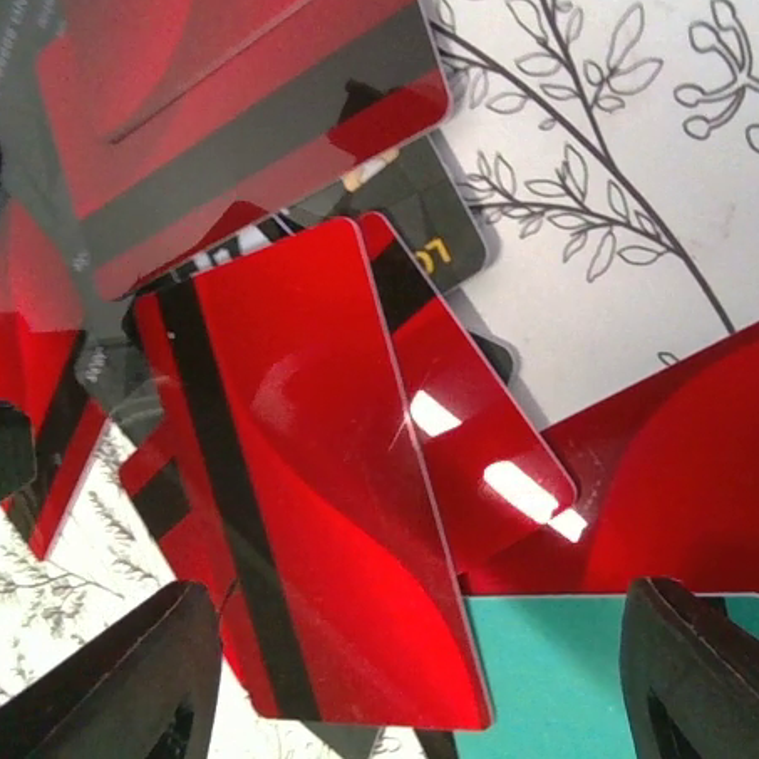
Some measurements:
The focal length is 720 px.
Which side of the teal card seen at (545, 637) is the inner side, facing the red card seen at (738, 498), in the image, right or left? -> Right.
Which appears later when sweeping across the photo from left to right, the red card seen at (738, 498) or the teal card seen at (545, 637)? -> The red card.
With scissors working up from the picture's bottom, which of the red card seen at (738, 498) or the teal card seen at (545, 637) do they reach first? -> The teal card.
